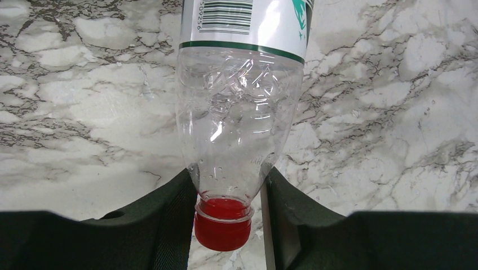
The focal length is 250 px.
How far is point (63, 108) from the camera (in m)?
0.17
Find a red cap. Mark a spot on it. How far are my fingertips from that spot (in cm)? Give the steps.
Where the fingertips would meet: pixel (229, 168), depth ≈ 14.9 cm
Red cap: pixel (223, 216), depth ≈ 11.3 cm
Ahead = object depth − fingertip depth = 11.3 − 14.9 = -3.6 cm
Right of the fingertips ≈ -0.1 cm
Down from the fingertips ≈ 1.8 cm
Distance = √(ahead² + right² + down²) = √((-3.6)² + (-0.1)² + 1.8²) = 4.0 cm
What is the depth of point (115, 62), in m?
0.18
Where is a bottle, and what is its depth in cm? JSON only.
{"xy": [244, 36], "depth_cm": 9.4}
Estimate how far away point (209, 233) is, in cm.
11.5
